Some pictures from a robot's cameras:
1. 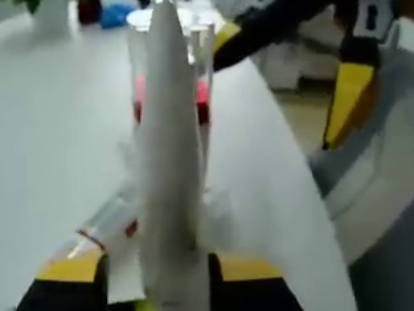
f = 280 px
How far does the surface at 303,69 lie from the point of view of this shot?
217.0 centimetres
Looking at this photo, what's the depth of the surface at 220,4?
191.5 centimetres
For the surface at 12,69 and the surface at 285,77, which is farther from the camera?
the surface at 285,77
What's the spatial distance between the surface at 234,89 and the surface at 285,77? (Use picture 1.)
189.4 centimetres
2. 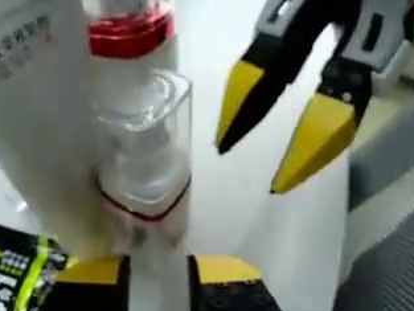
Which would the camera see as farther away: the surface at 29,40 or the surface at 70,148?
the surface at 70,148
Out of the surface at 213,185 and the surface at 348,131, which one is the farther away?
the surface at 213,185
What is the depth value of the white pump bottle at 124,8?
8.8 centimetres
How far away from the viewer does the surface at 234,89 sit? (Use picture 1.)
45.5 centimetres
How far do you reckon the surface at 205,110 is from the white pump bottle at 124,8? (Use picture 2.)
17.7 centimetres
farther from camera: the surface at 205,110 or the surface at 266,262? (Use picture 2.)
the surface at 205,110
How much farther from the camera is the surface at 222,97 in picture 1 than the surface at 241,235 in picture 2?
25.0 centimetres
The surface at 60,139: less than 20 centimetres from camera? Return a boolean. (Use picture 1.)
false
